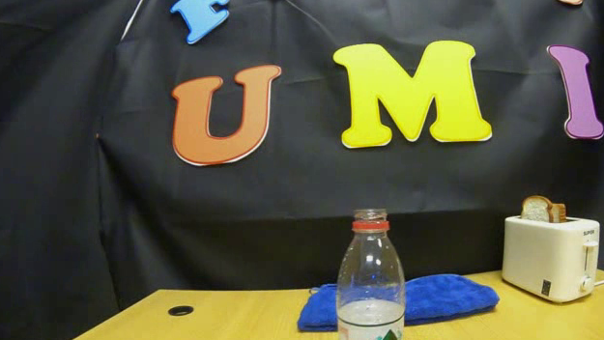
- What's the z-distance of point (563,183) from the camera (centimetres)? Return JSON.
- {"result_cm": 55.1}
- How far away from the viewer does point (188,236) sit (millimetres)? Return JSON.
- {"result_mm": 705}
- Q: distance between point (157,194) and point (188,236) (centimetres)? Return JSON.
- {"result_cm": 14.9}
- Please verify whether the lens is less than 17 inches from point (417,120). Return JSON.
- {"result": false}
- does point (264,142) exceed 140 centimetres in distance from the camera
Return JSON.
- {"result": false}
